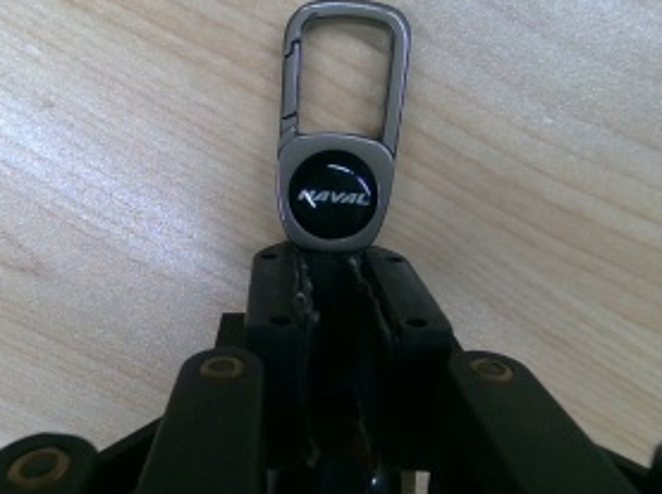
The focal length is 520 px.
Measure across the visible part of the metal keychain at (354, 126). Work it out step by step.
Physical span ≈ 2.1 cm
Edge pixels: (280, 122), (396, 129)
Span in pixels = √((396 - 280)² + (129 - 122)²) = 116 px
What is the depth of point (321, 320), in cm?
8.9
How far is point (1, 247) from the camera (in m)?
0.11
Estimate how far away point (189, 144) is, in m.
0.10
